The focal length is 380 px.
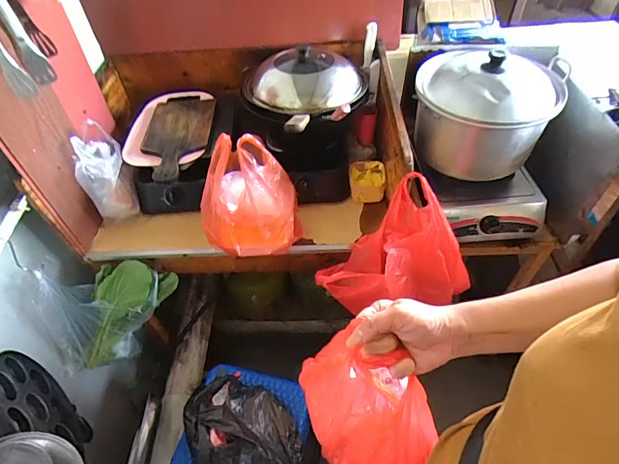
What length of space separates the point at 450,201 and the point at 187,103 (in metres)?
0.821

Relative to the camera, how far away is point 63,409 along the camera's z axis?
926 millimetres

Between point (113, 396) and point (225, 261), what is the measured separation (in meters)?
0.737

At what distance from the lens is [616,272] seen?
1.289 feet

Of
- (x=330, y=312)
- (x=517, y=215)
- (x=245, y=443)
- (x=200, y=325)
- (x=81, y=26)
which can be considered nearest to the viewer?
(x=245, y=443)

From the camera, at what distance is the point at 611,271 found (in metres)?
0.399

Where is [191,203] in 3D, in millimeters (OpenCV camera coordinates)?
(-333, -82, 1073)

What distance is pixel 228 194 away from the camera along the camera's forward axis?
0.886 m

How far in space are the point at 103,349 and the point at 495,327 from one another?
106.3 centimetres

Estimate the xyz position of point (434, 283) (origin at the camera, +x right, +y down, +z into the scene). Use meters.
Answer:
(0.290, 0.118, 0.880)

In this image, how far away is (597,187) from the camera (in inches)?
32.64

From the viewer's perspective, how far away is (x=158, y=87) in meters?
1.280

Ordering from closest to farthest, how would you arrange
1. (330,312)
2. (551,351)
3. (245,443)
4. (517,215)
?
(551,351) < (245,443) < (517,215) < (330,312)

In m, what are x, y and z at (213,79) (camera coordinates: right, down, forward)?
(-0.307, -0.492, 1.217)

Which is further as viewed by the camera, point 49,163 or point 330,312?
point 330,312

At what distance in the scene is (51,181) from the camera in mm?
887

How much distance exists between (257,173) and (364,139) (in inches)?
21.33

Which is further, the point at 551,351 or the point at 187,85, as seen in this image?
the point at 187,85

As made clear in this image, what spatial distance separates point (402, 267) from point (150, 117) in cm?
80.3

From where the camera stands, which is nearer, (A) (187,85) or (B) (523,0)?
(A) (187,85)

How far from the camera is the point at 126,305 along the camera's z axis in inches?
39.07

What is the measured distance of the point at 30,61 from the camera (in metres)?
0.731

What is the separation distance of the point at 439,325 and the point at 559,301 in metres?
0.127
